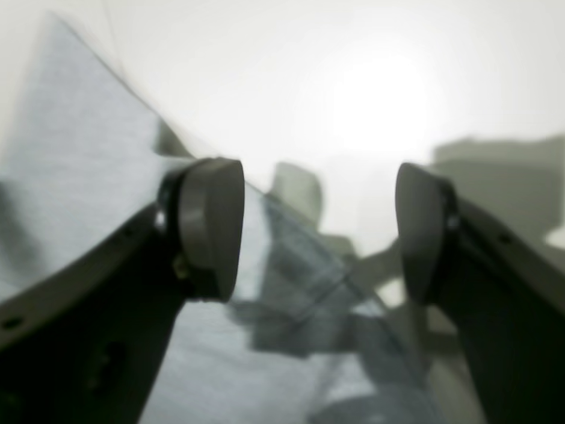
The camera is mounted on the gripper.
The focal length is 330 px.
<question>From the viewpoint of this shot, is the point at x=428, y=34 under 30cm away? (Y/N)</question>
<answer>Y</answer>
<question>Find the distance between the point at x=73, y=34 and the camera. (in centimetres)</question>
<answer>Around 18.2cm.</answer>
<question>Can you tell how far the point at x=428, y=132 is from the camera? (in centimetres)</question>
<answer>13.0cm.</answer>
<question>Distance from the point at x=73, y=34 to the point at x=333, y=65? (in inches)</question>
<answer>They're about 5.5in apart.</answer>
